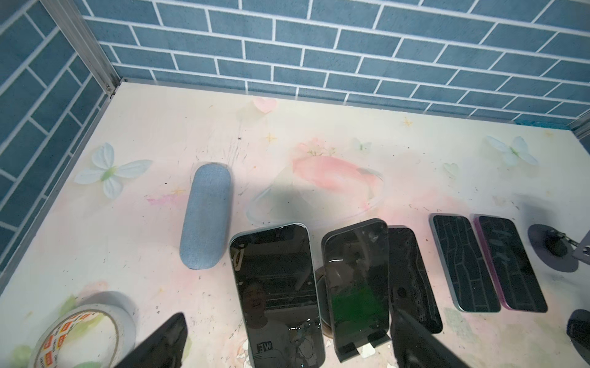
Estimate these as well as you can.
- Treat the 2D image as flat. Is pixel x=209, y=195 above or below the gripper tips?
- Above.
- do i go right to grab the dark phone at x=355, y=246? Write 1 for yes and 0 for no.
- 1
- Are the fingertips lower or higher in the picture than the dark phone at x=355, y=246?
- Lower.
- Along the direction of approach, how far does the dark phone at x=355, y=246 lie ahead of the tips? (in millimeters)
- 102 millimetres.
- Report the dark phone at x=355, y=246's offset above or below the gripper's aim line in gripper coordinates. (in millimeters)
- Down by 41 millimetres.
